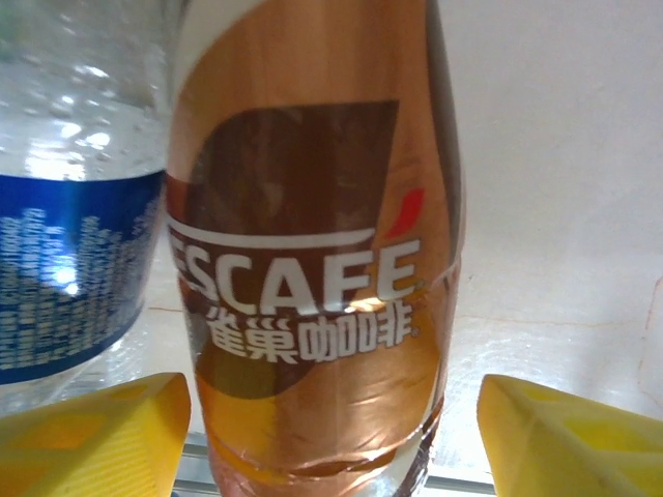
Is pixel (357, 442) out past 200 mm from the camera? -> Nope
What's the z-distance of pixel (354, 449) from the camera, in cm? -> 7.3 cm
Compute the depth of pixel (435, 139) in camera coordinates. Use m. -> 0.057 m
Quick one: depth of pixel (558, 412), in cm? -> 7.2 cm
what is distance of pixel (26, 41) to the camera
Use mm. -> 51 mm
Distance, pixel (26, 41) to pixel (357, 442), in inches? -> 3.0 in
